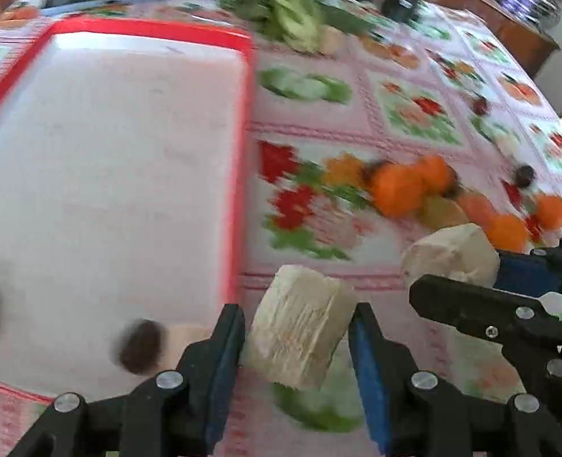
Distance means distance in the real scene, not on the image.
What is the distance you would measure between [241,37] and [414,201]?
0.200 m

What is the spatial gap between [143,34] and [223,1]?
0.149 m

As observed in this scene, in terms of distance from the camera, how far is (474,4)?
1.074 meters

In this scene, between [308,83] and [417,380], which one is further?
[308,83]

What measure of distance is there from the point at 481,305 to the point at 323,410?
0.098 meters

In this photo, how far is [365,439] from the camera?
0.156 metres

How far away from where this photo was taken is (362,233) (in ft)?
0.742

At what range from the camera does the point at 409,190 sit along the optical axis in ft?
0.712

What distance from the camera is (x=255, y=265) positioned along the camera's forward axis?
197 millimetres

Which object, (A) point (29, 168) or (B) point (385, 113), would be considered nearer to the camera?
(A) point (29, 168)

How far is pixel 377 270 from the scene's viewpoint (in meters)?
0.213

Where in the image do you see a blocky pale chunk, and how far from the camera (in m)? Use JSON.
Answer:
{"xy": [300, 332], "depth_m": 0.102}

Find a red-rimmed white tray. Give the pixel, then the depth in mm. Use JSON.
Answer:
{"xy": [236, 148], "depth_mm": 203}

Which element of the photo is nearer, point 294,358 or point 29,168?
point 294,358

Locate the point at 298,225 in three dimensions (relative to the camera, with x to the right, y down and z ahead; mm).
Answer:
(11, -2, 218)

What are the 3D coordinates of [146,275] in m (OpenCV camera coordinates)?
(-0.072, 0.025, 0.177)

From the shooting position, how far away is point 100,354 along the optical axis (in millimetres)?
149

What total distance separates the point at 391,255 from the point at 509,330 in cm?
12.9

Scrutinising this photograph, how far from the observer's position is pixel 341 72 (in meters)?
0.325
